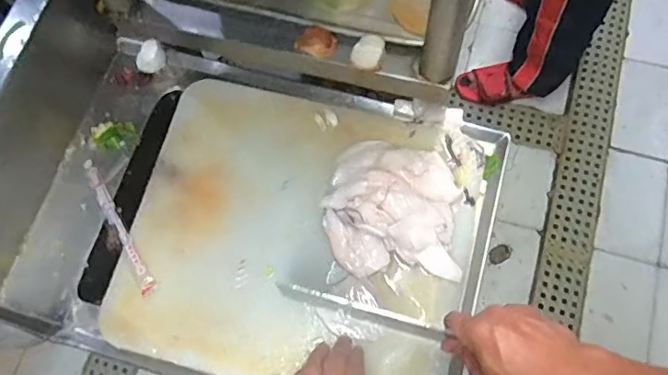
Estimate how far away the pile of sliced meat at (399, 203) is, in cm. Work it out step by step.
Edges: (321, 200), (459, 200)
Real size ~ 16.2 cm
Size in pixels = 459 - 321 = 138 px
Focal length ~ 530 px
Depth = focal length * real size / size in pixels = 530 * 16.2 / 138 = 62.2 cm
